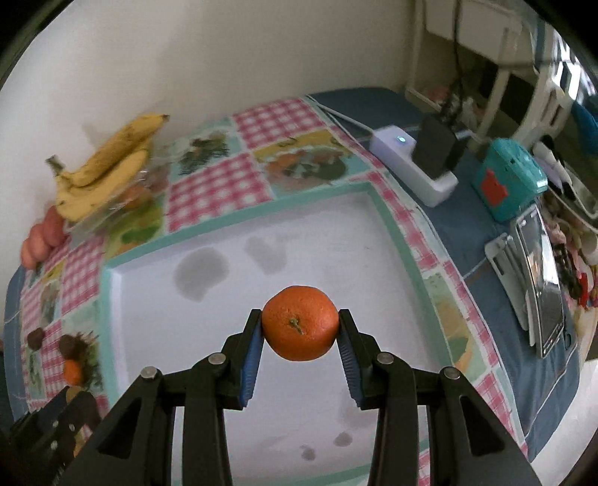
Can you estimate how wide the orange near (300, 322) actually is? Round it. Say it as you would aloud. Four centimetres.
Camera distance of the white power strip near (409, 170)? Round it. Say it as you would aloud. Twenty-two centimetres.
